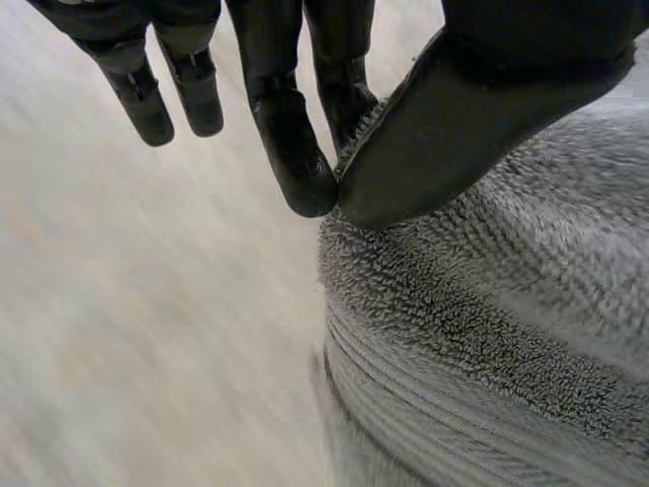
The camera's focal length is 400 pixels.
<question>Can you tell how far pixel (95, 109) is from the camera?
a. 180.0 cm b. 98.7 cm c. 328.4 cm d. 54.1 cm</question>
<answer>d. 54.1 cm</answer>
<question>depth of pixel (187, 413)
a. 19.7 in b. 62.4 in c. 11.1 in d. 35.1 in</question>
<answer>a. 19.7 in</answer>
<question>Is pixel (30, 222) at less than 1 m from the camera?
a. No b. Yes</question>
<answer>b. Yes</answer>
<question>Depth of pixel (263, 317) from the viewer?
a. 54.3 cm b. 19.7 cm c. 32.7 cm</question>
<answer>a. 54.3 cm</answer>
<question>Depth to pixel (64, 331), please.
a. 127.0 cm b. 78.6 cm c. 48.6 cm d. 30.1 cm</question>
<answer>c. 48.6 cm</answer>
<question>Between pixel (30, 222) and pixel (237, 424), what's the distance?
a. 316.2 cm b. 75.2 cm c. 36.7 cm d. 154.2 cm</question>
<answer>c. 36.7 cm</answer>
